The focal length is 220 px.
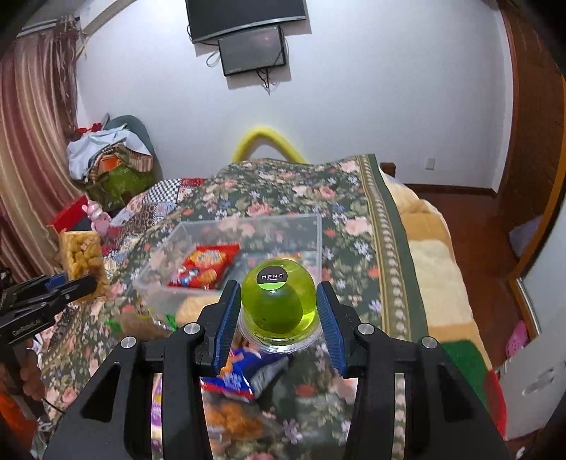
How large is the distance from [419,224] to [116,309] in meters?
0.60

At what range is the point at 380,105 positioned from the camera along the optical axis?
1.12m

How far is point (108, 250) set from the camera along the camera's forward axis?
76.7cm

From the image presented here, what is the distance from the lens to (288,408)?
17.0 centimetres

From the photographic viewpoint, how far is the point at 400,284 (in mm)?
262

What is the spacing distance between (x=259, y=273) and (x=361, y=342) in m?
0.06

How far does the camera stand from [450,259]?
298 mm

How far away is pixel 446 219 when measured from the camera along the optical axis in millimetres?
1196

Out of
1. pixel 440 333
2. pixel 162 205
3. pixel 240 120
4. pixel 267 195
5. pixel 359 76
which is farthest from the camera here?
pixel 240 120

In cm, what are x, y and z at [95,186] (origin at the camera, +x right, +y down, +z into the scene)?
(-133.1, -35.6, 117.0)

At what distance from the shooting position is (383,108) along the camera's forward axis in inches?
44.56

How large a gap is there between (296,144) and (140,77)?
1.34m

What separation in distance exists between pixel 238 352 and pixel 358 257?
0.23 meters

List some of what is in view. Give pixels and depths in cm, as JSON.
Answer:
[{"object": "green jelly cup", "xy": [279, 301], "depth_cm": 10.2}]

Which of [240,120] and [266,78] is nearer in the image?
[266,78]

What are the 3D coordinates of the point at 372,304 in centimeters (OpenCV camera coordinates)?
(12.3, 9.0, 25.3)

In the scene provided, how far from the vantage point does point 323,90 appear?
112.7 centimetres

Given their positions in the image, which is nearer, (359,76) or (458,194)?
(359,76)
